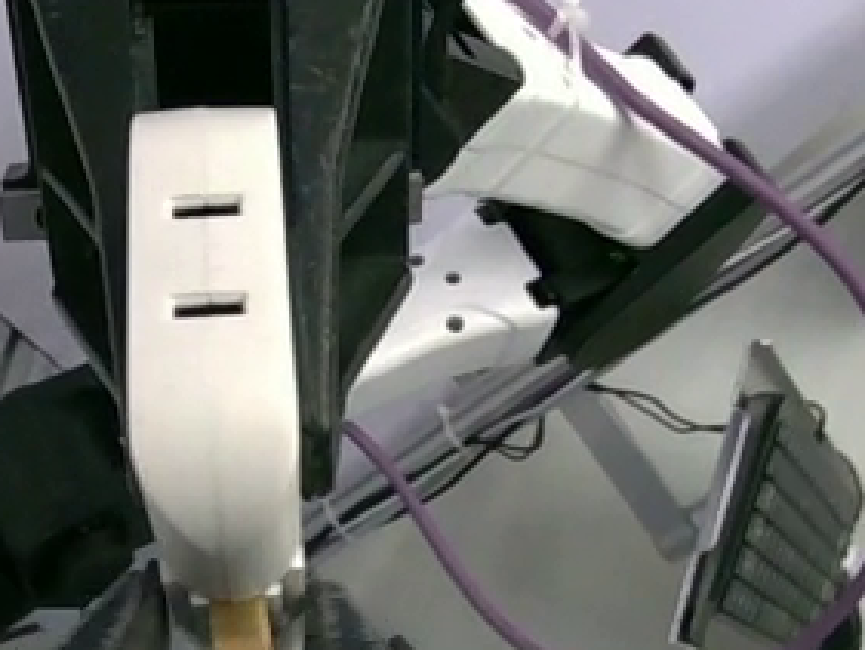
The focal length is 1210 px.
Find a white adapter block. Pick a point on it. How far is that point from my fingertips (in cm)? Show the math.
Where the fingertips would meet: at (234, 601), depth ≈ 14.9 cm
White adapter block: at (213, 389), depth ≈ 13.5 cm
Ahead = object depth - fingertip depth = 13.5 - 14.9 = -1.4 cm
Right of the fingertips ≈ -0.2 cm
Down from the fingertips ≈ -2.5 cm
Distance = √(ahead² + right² + down²) = √((-1.4)² + (-0.2)² + (-2.5)²) = 2.9 cm
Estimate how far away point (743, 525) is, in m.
0.645
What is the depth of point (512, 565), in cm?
103.6
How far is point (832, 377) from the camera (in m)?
0.915
